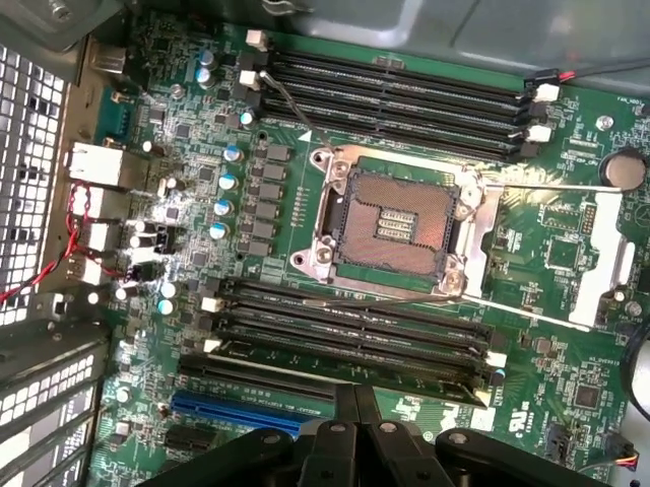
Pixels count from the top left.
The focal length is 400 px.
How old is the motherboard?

The photo can't show how old the motherboard is.

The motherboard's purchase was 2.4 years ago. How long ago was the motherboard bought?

2.4 years ago

How far are the bare CPU socket at <391, 217> and the ram at <345, 357> from each other in mm? Roughly is fine. Use a full sentence.

The real-world distance between the bare CPU socket at <391, 217> and the ram at <345, 357> is approximately 79 millimetres.

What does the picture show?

A black gripper is over a green computer motherboard with an open processor socket and long black memory slots, inside a metal case.

